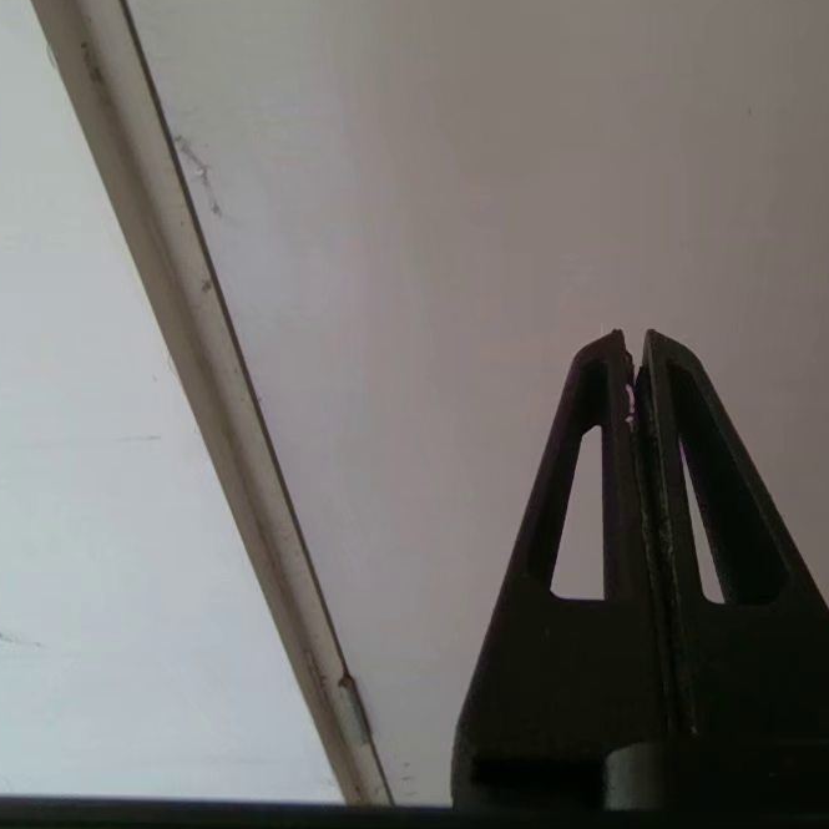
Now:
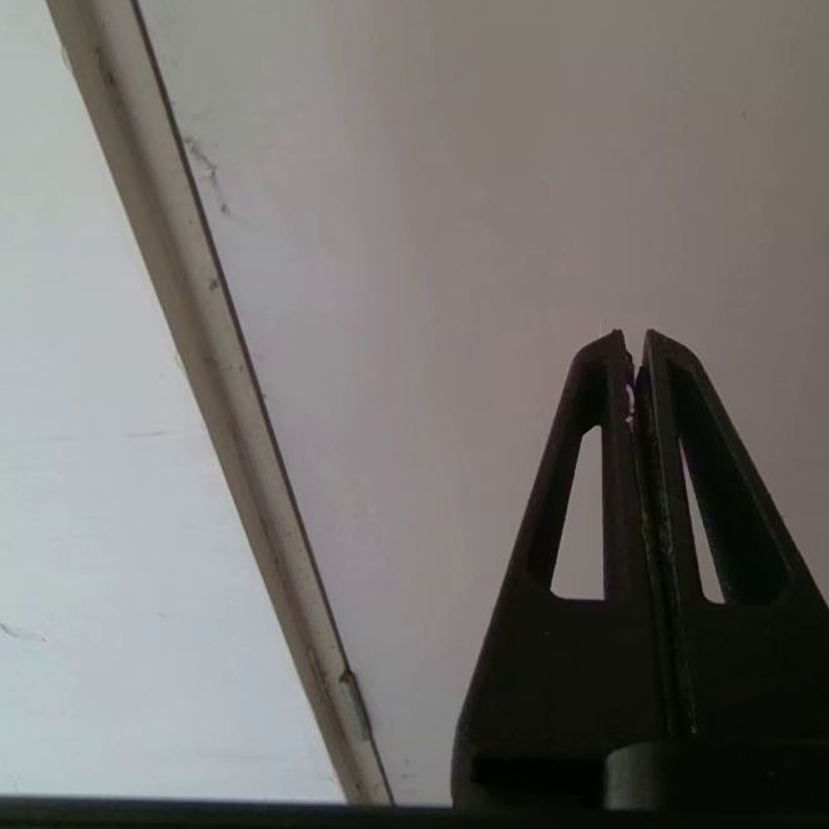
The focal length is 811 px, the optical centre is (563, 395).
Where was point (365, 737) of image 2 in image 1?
[365, 740]
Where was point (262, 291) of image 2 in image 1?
[256, 293]
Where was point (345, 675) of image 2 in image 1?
[344, 679]
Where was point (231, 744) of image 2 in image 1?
[229, 749]
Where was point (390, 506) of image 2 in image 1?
[388, 510]
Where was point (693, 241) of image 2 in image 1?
[696, 241]
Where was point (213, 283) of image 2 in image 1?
[206, 285]
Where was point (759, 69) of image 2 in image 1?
[764, 65]
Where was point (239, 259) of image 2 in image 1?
[232, 261]
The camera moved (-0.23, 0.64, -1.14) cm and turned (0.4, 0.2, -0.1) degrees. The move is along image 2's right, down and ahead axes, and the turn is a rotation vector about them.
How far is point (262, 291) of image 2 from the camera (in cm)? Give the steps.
Match in image 1: (256, 293)
Lens distortion: small
With the camera's turn undone = (256, 293) rotated by (-0.4, -0.2, 0.1) degrees = (253, 298)
Parallax in x = 253 - 262 = -9 px, too small to triangulate
Depth by eye ≈ 56.5 cm
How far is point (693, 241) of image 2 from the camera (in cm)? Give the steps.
Match in image 1: (696, 241)
Lens distortion: small
With the camera's turn undone = (696, 241) rotated by (-0.4, -0.2, 0.1) degrees = (693, 247)
Parallax in y = 247 - 241 = 6 px, too small to triangulate
Depth by eye ≈ 56.6 cm
